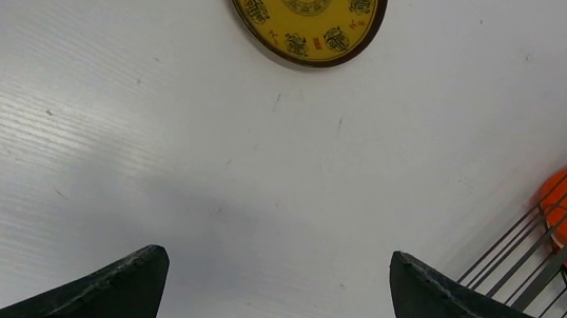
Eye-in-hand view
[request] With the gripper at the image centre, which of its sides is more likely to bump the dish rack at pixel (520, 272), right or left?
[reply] right
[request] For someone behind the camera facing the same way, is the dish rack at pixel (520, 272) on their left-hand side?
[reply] no
